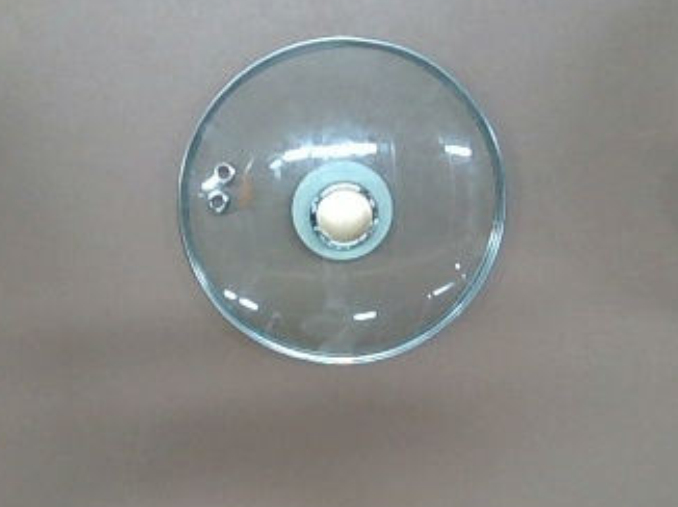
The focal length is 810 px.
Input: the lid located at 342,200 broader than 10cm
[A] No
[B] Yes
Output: [B]
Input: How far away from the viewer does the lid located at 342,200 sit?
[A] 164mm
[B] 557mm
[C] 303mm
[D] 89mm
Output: [B]
